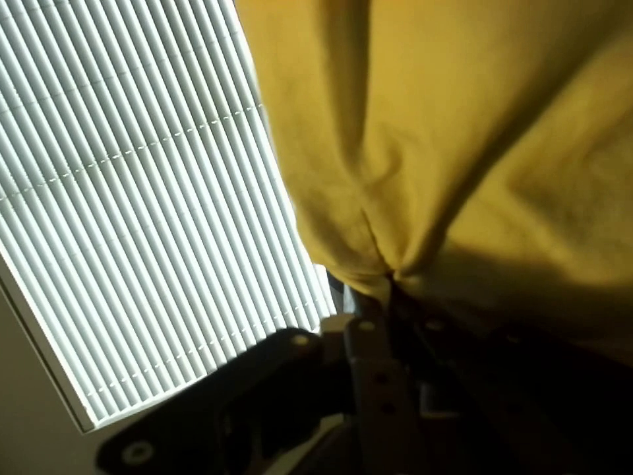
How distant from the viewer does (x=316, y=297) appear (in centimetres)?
193.5

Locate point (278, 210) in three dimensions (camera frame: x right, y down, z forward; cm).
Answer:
(-14.2, -9.9, 178.2)

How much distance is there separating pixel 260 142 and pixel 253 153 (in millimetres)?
43

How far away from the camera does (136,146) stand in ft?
5.123

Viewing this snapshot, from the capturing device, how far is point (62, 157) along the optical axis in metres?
1.499

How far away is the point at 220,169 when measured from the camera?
167.0cm

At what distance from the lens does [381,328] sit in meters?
0.127

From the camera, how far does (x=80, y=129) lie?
149.6cm

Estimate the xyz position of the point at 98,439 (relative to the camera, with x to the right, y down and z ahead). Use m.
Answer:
(-0.835, 0.774, 1.804)

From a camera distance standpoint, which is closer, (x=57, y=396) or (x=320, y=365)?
(x=320, y=365)

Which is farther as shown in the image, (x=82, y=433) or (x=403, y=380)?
(x=82, y=433)

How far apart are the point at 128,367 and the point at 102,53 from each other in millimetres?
1096

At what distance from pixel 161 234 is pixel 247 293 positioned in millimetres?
397

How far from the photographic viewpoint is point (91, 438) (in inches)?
70.61

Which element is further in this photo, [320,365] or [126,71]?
[126,71]

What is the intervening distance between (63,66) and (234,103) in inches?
20.81

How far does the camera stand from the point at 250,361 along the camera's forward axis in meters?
0.110
